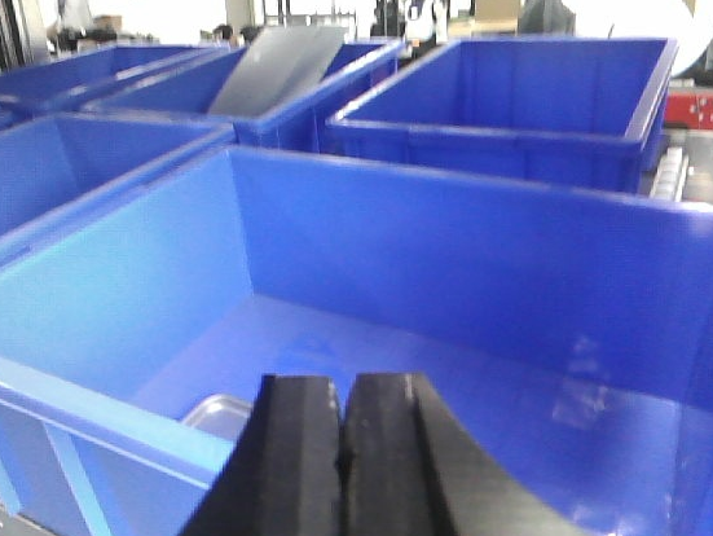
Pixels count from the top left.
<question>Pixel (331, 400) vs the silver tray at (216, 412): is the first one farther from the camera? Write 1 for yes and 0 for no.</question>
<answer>0</answer>
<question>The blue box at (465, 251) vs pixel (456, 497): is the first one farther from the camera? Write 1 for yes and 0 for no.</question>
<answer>1</answer>
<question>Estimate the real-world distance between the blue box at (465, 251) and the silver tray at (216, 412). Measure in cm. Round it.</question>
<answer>Somewhere around 26 centimetres.</answer>
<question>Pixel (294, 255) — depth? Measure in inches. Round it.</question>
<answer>It's about 26 inches away.</answer>
